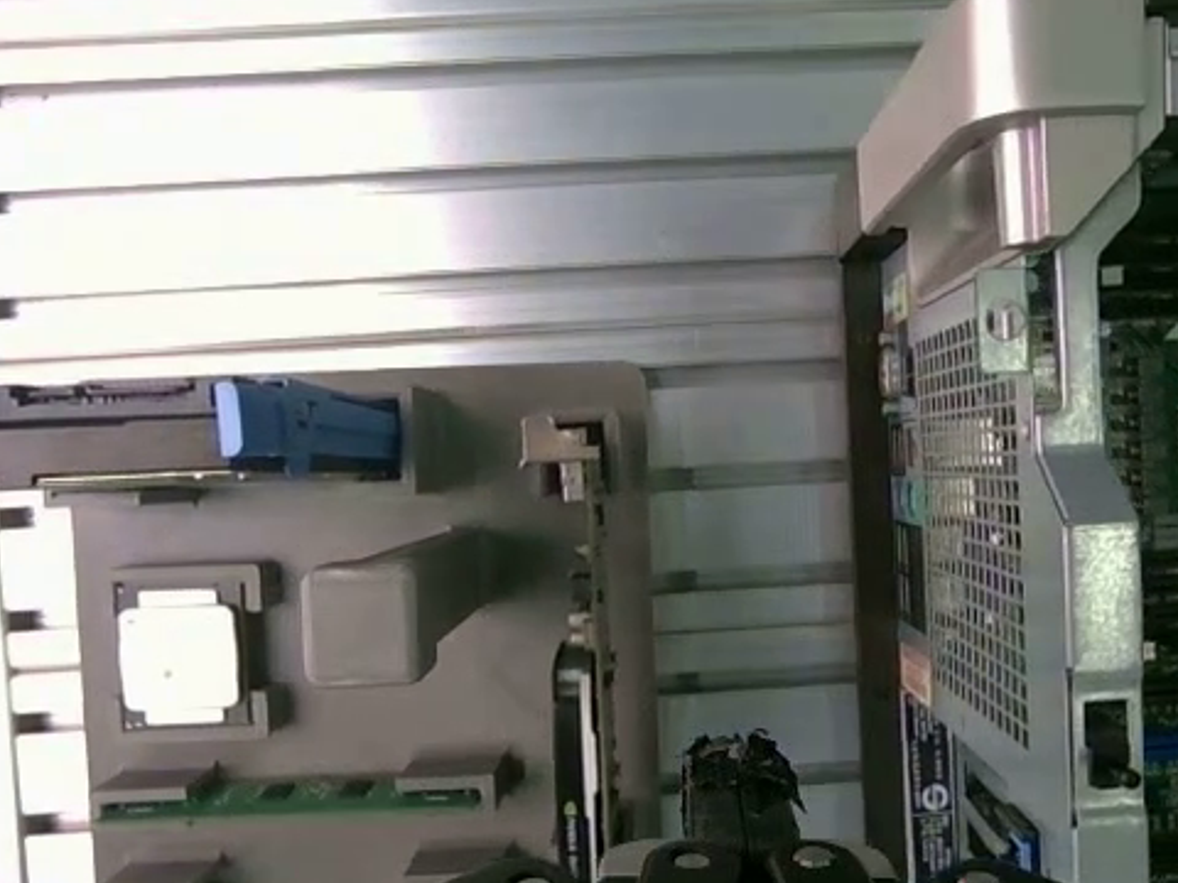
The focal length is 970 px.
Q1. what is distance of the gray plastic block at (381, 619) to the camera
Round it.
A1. 0.23 m

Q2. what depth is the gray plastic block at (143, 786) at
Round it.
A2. 0.35 m

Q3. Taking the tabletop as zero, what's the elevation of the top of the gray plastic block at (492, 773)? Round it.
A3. 0.02 m

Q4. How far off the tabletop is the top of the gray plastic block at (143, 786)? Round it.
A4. 0.03 m

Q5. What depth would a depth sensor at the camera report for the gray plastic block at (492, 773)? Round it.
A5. 0.35 m

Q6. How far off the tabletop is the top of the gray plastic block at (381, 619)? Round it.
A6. 0.14 m

